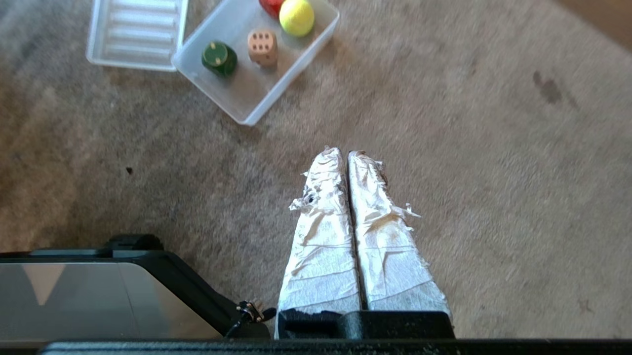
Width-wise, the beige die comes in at 5.4 cm.
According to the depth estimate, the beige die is 59.5 cm from the camera.
